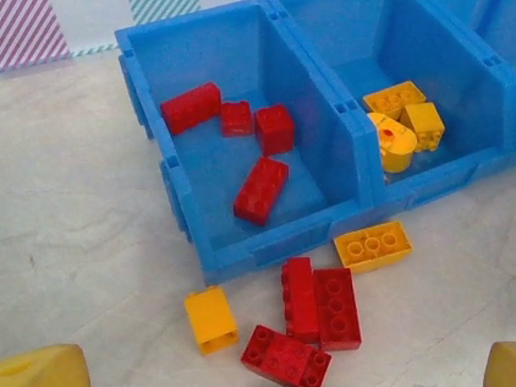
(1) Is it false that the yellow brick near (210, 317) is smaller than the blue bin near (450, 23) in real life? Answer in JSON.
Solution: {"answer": "no"}
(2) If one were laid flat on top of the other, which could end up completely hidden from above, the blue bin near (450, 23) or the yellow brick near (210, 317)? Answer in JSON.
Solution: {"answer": "the yellow brick"}
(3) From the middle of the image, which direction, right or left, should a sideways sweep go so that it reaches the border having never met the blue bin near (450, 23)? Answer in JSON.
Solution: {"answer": "left"}
